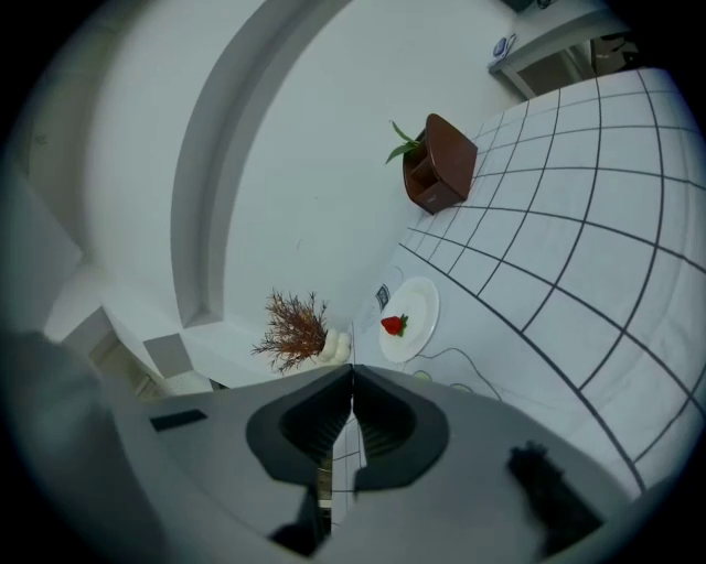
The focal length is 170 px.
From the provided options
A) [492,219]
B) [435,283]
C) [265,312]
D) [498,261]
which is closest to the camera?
[498,261]

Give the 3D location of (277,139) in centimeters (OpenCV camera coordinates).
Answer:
(-23.7, -43.2, 39.0)

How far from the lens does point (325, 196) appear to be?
477 millimetres

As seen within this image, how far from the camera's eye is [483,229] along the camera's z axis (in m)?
0.19

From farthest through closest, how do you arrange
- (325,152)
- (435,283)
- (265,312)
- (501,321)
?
(265,312) > (325,152) > (435,283) > (501,321)

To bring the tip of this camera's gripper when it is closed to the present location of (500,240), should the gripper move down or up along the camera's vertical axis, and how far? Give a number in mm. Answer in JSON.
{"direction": "up", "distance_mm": 100}

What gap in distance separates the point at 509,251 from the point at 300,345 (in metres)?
0.47

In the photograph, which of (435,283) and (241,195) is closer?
(435,283)

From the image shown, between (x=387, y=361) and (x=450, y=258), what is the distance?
0.20 metres

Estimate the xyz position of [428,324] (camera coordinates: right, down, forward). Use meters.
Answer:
(0.105, 0.062, 0.223)

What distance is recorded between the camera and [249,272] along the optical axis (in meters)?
0.59

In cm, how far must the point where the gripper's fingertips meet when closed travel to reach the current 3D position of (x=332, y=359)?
37.3

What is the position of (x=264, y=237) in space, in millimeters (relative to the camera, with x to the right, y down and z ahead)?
(-319, -153, 533)

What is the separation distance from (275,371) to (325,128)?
3.134ft

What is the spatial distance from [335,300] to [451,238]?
0.49m

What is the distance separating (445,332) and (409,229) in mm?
312

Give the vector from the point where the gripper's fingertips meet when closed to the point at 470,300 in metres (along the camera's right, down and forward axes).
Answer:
(0.143, -0.030, 0.066)

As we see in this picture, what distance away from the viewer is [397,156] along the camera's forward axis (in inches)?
16.54

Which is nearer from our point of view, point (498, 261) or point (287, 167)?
point (498, 261)

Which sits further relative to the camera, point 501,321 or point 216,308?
point 216,308

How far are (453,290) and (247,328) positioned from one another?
0.89m

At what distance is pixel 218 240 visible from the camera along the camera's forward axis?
531 millimetres

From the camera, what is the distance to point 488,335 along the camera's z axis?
0.441ft

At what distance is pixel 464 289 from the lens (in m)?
0.19

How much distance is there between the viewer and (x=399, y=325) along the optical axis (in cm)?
27.4

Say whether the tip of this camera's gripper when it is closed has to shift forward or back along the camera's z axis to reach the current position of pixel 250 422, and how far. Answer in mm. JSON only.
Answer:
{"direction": "back", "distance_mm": 68}

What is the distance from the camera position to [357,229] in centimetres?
52.5
